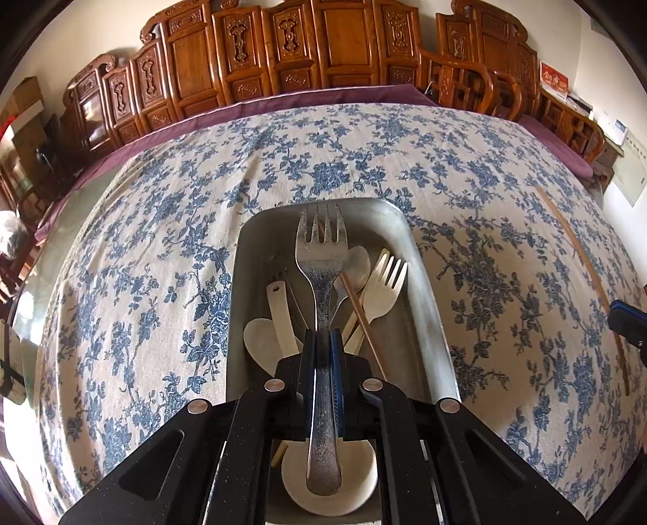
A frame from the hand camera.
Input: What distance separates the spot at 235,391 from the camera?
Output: 12.2cm.
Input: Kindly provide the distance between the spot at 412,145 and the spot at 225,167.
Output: 28.9cm.
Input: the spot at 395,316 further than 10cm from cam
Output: Yep.
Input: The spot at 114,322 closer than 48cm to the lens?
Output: Yep.
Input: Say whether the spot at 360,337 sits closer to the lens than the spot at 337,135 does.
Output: Yep.
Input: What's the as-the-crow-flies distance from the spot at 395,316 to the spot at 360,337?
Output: 3.9cm.
